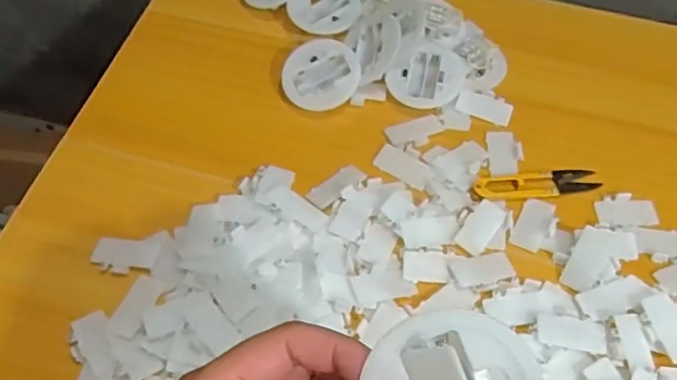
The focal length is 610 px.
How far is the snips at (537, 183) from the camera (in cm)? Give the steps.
Opposite edges: (472, 193), (599, 181)
Actual span ≈ 10.3 cm
Apparent span = sqrt((599 - 472)^2 + (193 - 181)^2) = 128 px
Distance from the camera = focal length * actual span / apparent span = 610 * 10.3 / 128 = 49.1 cm
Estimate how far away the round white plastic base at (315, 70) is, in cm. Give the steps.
Opposite edges: (280, 75), (361, 75)
Actual span ≈ 7.0 cm
Apparent span = 361 - 280 = 81 px
Distance from the camera = focal length * actual span / apparent span = 610 * 7.0 / 81 = 52.7 cm
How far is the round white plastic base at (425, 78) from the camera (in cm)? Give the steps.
Opposite edges: (384, 75), (466, 75)
Actual span ≈ 7.2 cm
Apparent span = 466 - 384 = 82 px
Distance from the camera = focal length * actual span / apparent span = 610 * 7.2 / 82 = 53.6 cm
